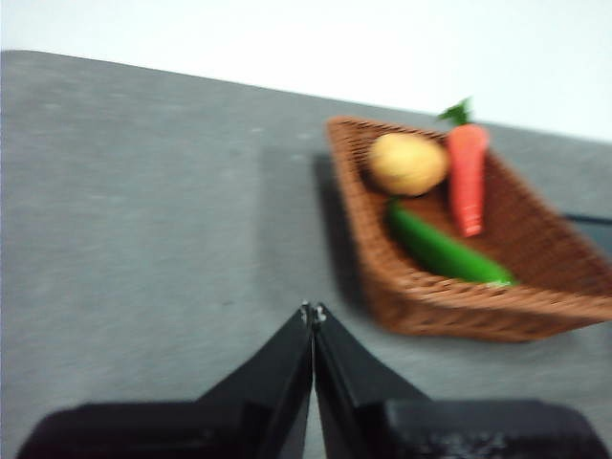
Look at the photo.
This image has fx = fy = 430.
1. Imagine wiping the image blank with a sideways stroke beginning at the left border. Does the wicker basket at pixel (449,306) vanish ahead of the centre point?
no
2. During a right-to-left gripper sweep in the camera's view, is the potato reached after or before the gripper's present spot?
before
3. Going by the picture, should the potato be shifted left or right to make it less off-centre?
left
